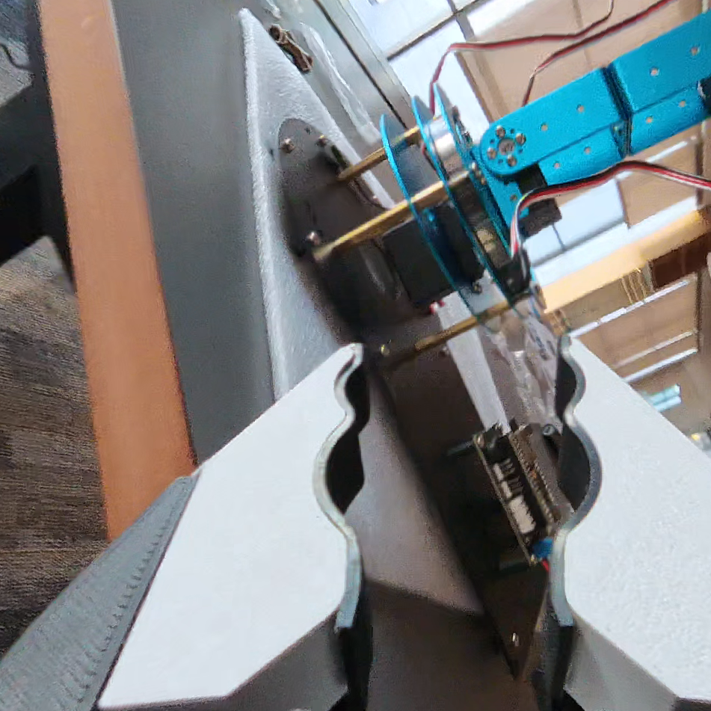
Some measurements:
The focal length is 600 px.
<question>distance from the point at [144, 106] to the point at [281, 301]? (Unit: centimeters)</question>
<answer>roughly 7.6 centimeters</answer>
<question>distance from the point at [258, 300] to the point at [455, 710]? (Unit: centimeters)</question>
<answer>roughly 16.1 centimeters</answer>
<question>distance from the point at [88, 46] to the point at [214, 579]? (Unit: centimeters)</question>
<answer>roughly 21.5 centimeters</answer>
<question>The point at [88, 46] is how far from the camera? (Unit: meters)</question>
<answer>roughly 0.234 meters</answer>
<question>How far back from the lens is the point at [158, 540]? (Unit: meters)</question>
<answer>roughly 0.087 meters</answer>
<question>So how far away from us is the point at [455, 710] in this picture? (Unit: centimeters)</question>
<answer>roughly 20.1 centimeters</answer>
